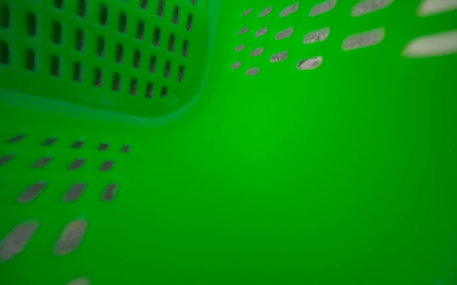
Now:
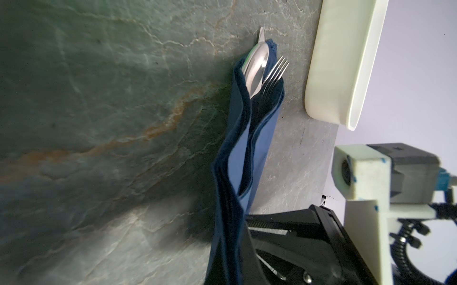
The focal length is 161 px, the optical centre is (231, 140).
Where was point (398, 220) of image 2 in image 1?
out of view
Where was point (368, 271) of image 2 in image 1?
out of view
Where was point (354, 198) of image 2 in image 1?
out of view
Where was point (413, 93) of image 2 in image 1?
out of view
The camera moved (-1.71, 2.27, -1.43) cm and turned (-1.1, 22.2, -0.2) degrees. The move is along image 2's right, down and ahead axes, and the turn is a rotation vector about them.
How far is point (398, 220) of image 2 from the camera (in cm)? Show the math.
Same point in image 1: out of view, so can't triangulate
Depth by eye ≈ 10.6 cm
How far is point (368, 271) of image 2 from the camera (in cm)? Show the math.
Same point in image 1: out of view, so can't triangulate
Depth by eye ≈ 11.5 cm
